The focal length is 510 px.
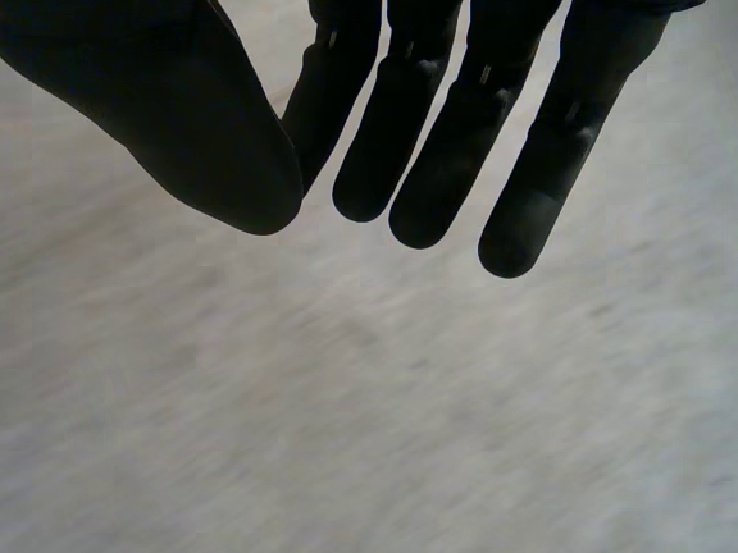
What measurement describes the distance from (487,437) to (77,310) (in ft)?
1.53

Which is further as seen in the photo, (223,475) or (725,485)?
(725,485)

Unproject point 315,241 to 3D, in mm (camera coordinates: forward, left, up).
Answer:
(603, 64, 42)

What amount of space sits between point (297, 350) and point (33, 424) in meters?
0.26

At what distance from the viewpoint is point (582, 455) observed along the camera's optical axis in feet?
1.99

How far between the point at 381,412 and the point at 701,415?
431mm

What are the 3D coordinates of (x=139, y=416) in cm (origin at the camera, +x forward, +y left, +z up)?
(49.9, 22.9, -14.0)

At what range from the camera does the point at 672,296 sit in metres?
0.71

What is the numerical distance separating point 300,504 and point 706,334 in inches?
23.20

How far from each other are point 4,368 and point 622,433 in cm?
69.0

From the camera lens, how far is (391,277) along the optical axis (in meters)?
0.61

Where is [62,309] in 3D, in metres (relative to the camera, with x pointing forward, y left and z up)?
(0.510, 0.317, -0.034)

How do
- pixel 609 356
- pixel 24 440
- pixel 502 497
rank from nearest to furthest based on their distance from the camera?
pixel 24 440 < pixel 502 497 < pixel 609 356

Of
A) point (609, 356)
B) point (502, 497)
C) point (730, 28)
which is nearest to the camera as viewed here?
point (502, 497)

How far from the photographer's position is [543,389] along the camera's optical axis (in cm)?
62.0

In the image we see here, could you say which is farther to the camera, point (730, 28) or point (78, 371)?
point (730, 28)

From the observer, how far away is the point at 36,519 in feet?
1.49

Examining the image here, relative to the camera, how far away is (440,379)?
0.59m

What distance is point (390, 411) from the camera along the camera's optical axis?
0.56 m

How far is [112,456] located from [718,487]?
2.307 ft

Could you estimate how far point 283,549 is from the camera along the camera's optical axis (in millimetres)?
497

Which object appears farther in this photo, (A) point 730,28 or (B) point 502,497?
(A) point 730,28

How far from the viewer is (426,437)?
566 mm
